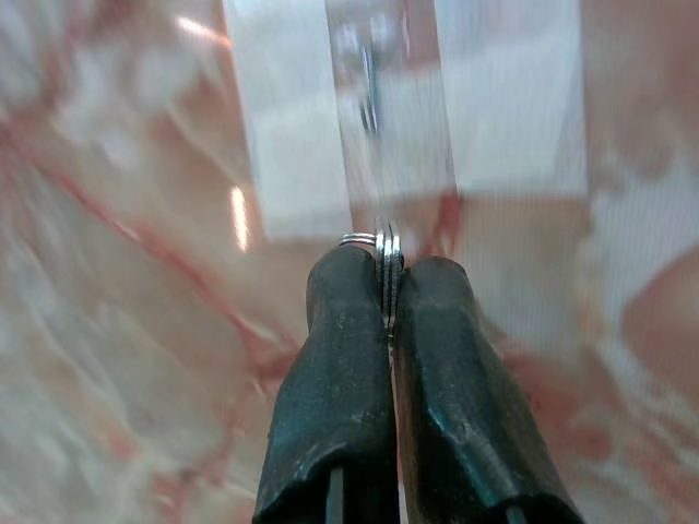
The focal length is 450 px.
what is distance of the spot at pixel 47,20 to the camera
[millimetres] A rough figure will do. Use a full sentence.
From the lens, the spot at pixel 47,20 is about 168 millimetres away.
what is distance of the spot at pixel 558,27 to the camera
[millimetres] A rough figure will do. Use a full sentence.
From the lens, the spot at pixel 558,27 is about 111 millimetres away.
what is distance of the spot at pixel 165,318 to the camera
[millimetres] A rough figure will do. Use a full sentence.
From the lens, the spot at pixel 165,318 is about 193 millimetres away.
what is distance of the spot at pixel 489,86 to the camera
[millimetres] A rough figure will do. Use a full sentence.
From the lens, the spot at pixel 489,86 is about 121 millimetres away.
what is distance of the spot at pixel 378,31 to the camera
[millimetres] A rough figure will do. Use a full sentence.
From the lens, the spot at pixel 378,31 is about 126 millimetres away.
what is distance of the spot at pixel 500,286 to the camera
[millimetres] A rough figure will do. Use a full sentence.
From the lens, the spot at pixel 500,286 is about 136 millimetres away.
Distance of the spot at pixel 679,420 from the lens (millimetres)? A rough figure will do. Use a full sentence.
The distance between the lens and the spot at pixel 679,420 is 129 millimetres.
Next, the distance between the spot at pixel 558,27 and the spot at pixel 47,20. [millimetres] A rough figure will do. Reply in plain English.
Straight-line distance, the spot at pixel 558,27 to the spot at pixel 47,20: 182 millimetres.
